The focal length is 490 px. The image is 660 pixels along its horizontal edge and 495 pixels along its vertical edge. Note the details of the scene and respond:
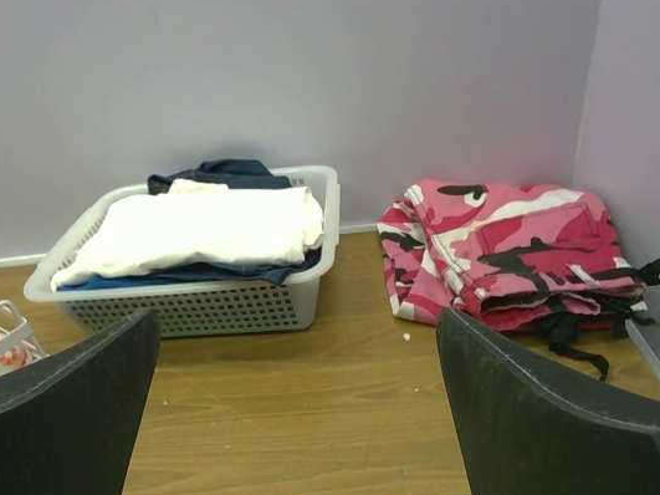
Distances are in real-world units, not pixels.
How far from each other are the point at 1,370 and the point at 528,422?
20.74 inches

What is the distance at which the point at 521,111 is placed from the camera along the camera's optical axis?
0.663 metres

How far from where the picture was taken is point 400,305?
54.6 cm

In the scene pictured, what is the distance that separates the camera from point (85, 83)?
25.45 inches

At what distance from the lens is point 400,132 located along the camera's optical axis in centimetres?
68.1

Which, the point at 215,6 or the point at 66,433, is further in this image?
the point at 215,6

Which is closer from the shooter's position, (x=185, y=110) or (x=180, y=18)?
(x=180, y=18)

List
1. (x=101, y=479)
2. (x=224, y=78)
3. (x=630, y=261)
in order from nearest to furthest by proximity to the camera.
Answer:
(x=101, y=479)
(x=630, y=261)
(x=224, y=78)

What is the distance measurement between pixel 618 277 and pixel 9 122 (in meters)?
0.793

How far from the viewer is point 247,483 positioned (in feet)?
1.357

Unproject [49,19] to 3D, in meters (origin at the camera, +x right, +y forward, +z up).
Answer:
(-0.353, 0.602, 0.287)

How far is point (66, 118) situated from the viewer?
0.674 m

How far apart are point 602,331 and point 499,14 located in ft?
1.267

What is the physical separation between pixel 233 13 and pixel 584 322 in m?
0.532

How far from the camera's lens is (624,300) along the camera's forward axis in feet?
1.585

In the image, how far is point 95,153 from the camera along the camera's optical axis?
703 mm

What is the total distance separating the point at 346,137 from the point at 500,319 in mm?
331

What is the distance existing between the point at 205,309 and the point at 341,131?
1.029 feet

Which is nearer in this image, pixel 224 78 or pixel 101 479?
pixel 101 479

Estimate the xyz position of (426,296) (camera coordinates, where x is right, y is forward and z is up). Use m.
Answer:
(0.109, 0.555, -0.056)

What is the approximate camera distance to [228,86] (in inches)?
25.51

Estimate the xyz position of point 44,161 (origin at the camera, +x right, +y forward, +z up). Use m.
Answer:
(-0.425, 0.710, 0.129)

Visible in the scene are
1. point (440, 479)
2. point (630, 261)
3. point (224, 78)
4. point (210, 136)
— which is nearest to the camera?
point (440, 479)
